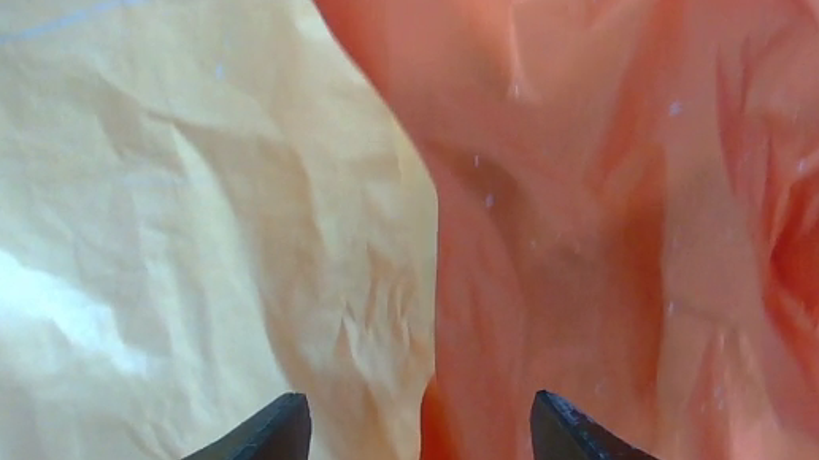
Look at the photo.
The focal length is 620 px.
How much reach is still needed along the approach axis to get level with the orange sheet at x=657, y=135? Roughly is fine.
11 cm
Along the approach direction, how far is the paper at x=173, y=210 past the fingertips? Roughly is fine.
12 cm
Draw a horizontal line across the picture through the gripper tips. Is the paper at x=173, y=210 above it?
Yes
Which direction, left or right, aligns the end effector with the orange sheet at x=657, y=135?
Right
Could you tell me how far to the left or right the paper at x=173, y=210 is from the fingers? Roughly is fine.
Left: 10 cm
